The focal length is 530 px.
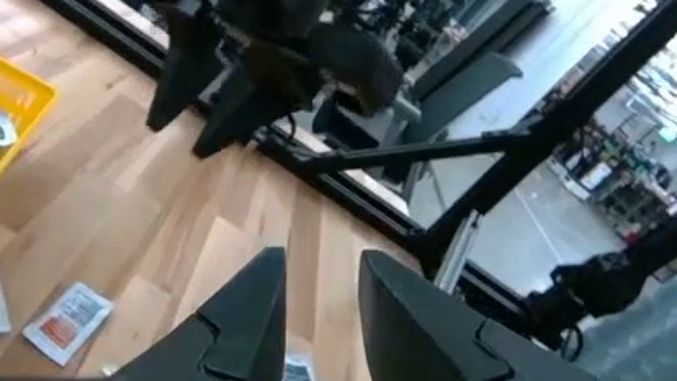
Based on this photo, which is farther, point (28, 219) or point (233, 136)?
point (28, 219)

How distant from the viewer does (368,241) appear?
76.0cm

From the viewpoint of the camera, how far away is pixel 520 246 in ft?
12.99

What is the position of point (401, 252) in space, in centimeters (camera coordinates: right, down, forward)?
(9.0, 9.2, 79.9)

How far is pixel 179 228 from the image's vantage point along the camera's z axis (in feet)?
1.62

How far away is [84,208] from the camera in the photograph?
0.42 metres

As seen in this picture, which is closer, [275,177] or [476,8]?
[275,177]

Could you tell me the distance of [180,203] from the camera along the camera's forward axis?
52.5 centimetres

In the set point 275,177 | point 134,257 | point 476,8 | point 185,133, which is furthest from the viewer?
point 476,8

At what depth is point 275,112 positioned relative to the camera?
0.34 metres

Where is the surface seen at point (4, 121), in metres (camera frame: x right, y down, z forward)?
(-0.275, -0.057, 0.405)

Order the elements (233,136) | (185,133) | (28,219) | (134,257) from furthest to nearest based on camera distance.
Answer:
(185,133), (134,257), (28,219), (233,136)

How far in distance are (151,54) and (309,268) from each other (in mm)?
372

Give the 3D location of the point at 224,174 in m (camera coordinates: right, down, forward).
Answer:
(-0.138, -0.020, 0.629)

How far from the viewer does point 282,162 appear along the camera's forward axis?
29.68 inches

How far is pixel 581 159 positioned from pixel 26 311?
5217 mm

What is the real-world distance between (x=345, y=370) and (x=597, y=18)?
15.520 ft

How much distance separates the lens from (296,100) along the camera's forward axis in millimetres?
329

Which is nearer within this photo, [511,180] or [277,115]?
[277,115]

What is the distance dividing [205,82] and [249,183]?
0.31 m

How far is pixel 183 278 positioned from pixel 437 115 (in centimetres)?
192.5

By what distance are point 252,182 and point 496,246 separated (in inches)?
126.55

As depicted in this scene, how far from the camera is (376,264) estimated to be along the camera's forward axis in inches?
3.86
